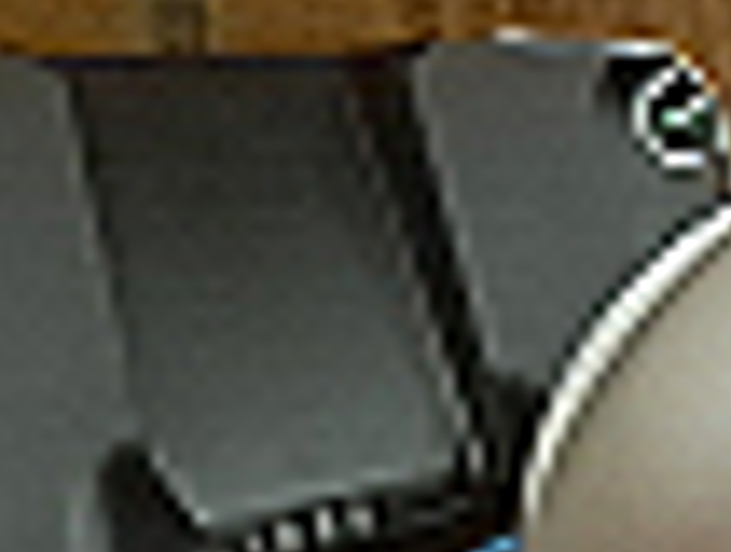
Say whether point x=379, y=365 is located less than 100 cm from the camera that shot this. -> yes
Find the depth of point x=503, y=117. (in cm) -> 69.3
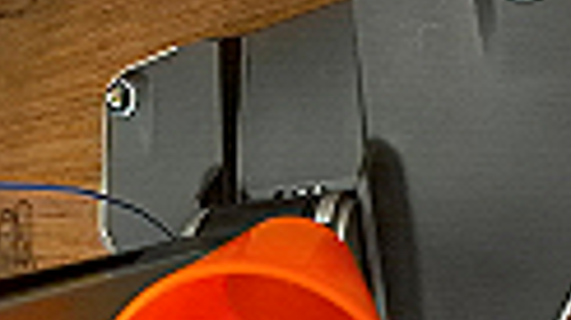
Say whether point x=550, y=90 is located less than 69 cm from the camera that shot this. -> yes
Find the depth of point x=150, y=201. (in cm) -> 59.8
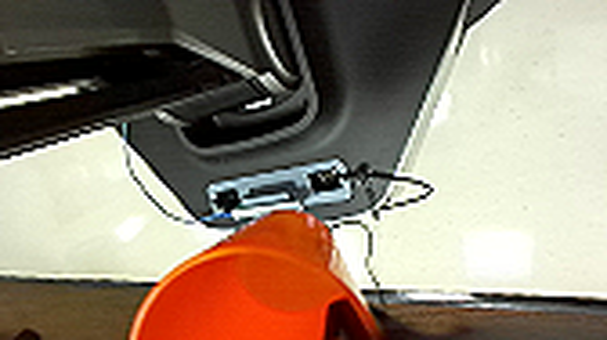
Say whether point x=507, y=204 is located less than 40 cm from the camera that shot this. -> no
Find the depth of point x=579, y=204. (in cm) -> 64.2
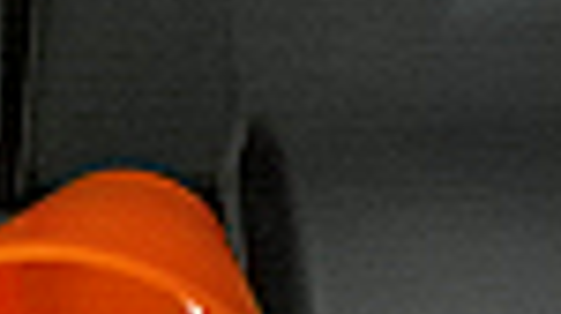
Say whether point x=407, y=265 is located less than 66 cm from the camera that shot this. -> yes
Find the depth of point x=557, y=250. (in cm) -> 39.5
